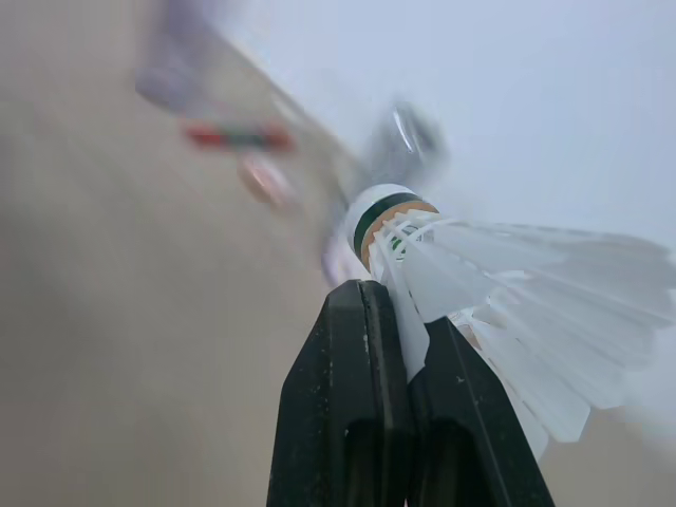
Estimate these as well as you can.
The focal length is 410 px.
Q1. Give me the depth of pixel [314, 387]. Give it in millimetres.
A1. It's 62 millimetres away.

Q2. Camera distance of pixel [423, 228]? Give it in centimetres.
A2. I'd say 9.8 centimetres.

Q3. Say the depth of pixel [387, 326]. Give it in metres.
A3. The camera is 0.070 metres from pixel [387, 326].

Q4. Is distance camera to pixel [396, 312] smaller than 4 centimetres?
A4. Nope

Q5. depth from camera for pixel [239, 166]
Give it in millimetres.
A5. Around 328 millimetres.

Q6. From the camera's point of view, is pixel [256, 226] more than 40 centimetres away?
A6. Nope

